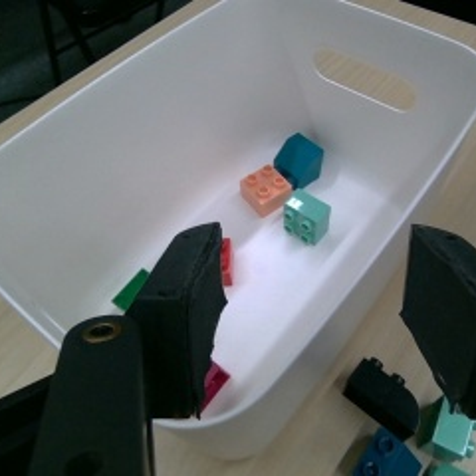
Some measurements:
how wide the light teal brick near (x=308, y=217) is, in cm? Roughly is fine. 4 cm
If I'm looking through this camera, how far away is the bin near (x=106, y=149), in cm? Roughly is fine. 27 cm
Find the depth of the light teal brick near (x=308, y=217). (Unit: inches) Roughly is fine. 13 in
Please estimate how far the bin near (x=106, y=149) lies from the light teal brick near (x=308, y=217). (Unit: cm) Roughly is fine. 15 cm
